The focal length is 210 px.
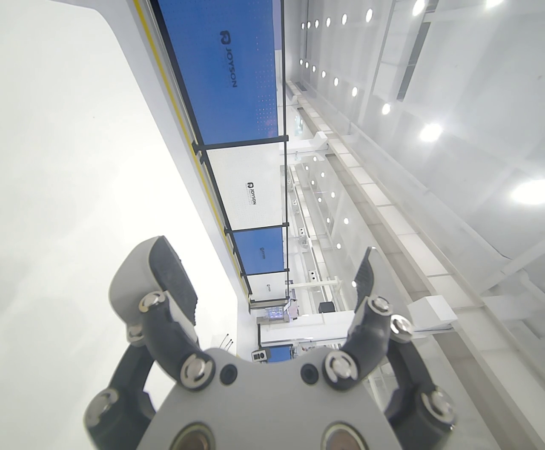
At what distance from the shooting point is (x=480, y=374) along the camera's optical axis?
84.29 inches

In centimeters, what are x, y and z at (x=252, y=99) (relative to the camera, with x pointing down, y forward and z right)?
(-142.0, 196.1, -16.8)

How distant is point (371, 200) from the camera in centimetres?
387.1

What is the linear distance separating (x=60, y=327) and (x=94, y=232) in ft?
0.351

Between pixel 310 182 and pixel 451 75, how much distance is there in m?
4.464

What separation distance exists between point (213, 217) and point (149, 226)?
2152 mm

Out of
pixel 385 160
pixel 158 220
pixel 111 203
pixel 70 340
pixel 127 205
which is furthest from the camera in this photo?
pixel 385 160

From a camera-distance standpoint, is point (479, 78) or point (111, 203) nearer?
point (111, 203)

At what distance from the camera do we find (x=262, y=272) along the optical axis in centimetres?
344.3

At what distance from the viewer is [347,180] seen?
5.073 meters

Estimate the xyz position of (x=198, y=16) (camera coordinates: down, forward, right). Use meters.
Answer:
(-1.828, 1.535, -0.581)

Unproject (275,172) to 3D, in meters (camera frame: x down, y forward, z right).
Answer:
(-0.731, 2.159, 0.075)

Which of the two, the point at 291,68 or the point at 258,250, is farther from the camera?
the point at 291,68

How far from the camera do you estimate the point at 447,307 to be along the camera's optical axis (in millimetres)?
2412

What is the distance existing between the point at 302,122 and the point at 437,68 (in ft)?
14.139

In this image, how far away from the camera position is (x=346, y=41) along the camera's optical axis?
4501 millimetres

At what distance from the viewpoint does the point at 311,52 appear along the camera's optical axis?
6.255 m

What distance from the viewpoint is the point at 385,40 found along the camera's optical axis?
3.439 m

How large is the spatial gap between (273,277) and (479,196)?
3081 mm

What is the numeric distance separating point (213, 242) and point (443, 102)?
3.659m

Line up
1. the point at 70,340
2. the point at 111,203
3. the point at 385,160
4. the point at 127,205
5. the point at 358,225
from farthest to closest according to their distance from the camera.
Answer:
the point at 358,225, the point at 385,160, the point at 127,205, the point at 111,203, the point at 70,340

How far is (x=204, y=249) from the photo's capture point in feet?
1.981

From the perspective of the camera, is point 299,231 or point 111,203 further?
point 299,231
